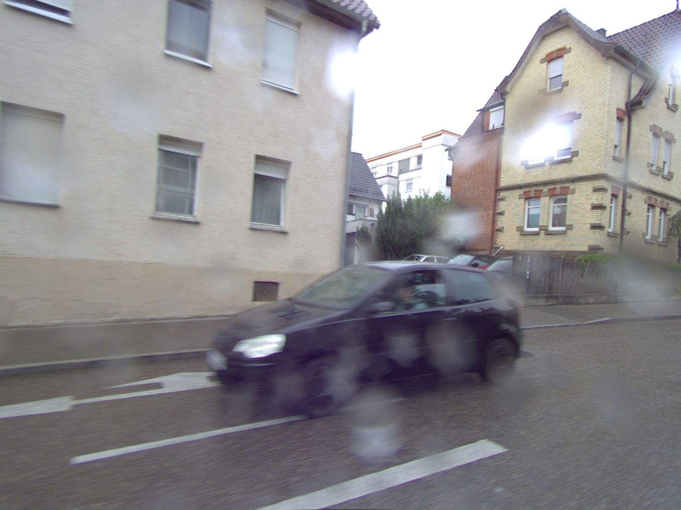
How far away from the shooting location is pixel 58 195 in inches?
282

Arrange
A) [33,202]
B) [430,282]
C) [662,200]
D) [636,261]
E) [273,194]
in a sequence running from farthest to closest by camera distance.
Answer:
[662,200], [636,261], [273,194], [33,202], [430,282]

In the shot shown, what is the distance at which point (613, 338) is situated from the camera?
27.0 ft

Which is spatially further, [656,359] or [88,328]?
[88,328]

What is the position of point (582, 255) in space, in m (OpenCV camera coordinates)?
(8.94, 0.02, 15.40)

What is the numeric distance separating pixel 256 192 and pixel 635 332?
8779 mm

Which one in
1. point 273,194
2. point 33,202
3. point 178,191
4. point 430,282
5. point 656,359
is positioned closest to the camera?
point 430,282

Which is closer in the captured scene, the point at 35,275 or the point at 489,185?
the point at 35,275

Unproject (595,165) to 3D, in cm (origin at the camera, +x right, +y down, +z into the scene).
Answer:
(1038, -349, 1694)

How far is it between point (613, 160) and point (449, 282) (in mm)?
15452

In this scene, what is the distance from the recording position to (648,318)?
11439 mm

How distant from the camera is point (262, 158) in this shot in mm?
9212

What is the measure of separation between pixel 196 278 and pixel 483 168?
1758 cm

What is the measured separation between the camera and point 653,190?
1900cm

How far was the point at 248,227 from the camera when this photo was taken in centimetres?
891

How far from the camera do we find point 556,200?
21693mm

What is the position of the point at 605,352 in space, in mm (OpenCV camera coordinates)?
(4314, 1535, 6765)

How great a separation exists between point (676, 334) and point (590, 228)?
9.19 metres

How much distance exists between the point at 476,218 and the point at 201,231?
1678 centimetres

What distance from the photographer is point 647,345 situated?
7.66 meters

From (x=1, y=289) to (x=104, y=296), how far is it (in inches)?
56.5

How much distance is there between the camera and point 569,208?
1768 centimetres

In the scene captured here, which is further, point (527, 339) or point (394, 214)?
point (394, 214)
